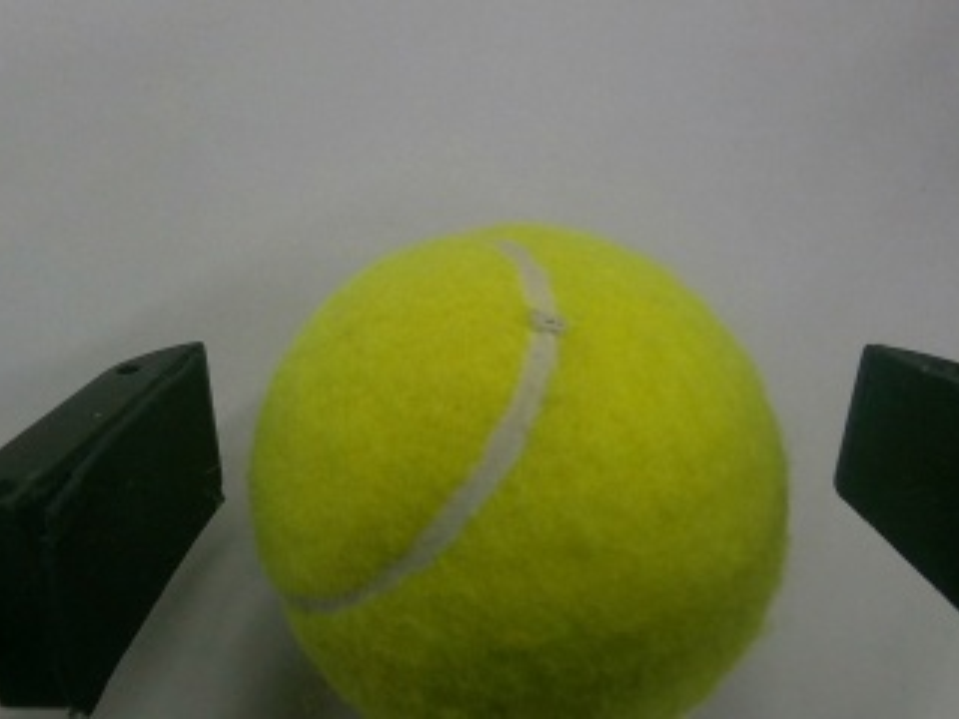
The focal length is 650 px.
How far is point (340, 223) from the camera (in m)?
0.132
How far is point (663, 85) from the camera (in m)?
0.168
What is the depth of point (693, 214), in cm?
15.7
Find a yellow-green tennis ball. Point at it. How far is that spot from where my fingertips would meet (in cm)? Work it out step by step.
Where the fingertips would meet: at (516, 371), depth ≈ 11.2 cm
Yellow-green tennis ball: at (519, 480), depth ≈ 5.6 cm
Ahead = object depth − fingertip depth = 5.6 − 11.2 = -5.6 cm
Right of the fingertips ≈ -0.5 cm
Down from the fingertips ≈ 0.8 cm
Distance = √(ahead² + right² + down²) = √((-5.6)² + (-0.5)² + 0.8²) = 5.7 cm
